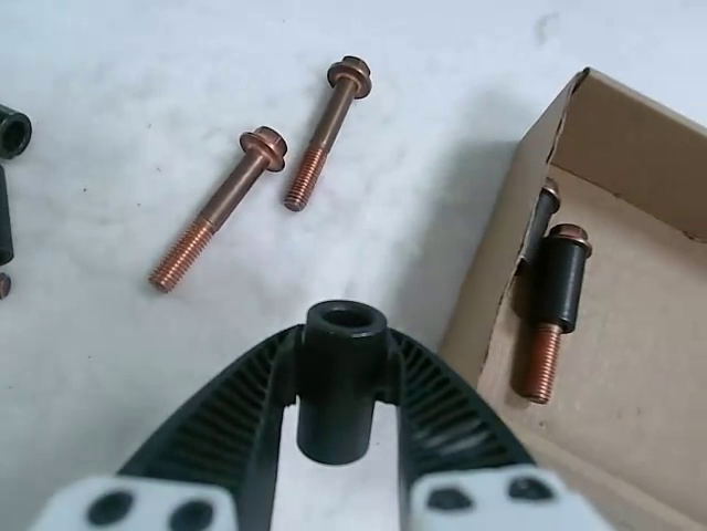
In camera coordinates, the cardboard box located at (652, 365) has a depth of 8.5 in.
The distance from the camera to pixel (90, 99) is 8.1 in.
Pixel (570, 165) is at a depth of 9.4 in.
